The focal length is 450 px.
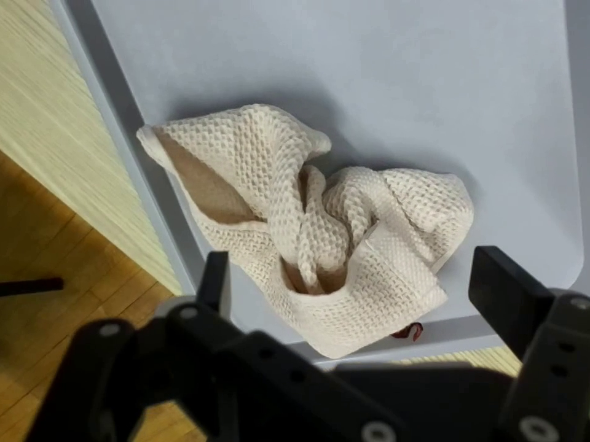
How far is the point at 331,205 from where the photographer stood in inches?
11.20

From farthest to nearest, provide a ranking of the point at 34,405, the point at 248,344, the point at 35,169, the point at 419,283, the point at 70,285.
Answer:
1. the point at 34,405
2. the point at 70,285
3. the point at 35,169
4. the point at 419,283
5. the point at 248,344

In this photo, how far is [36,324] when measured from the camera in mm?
1415

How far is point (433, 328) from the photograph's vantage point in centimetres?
35.5

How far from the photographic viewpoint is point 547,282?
33.3cm

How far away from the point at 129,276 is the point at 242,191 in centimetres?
110.9

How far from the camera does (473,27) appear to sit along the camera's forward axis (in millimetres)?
266

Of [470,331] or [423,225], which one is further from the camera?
[470,331]

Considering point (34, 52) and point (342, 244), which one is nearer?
point (342, 244)

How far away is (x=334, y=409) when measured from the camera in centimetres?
7.5

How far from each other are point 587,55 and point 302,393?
27.1cm

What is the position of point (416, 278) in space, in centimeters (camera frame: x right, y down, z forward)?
(7.7, 3.6, 29.1)

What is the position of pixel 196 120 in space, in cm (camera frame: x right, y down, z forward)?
(-6.1, -6.2, 27.4)

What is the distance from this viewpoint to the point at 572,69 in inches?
10.61

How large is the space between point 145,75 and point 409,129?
0.179m

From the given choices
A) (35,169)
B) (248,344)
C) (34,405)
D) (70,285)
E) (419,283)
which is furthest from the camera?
(34,405)

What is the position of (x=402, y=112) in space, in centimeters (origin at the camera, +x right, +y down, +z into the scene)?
(6.8, -7.0, 29.1)

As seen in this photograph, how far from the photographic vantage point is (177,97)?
30.1 centimetres

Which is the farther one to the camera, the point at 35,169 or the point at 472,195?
the point at 35,169

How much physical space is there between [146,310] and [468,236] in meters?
1.195

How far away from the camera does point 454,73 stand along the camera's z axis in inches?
10.94

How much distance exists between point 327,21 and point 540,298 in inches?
8.21

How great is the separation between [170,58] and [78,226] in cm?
108.8
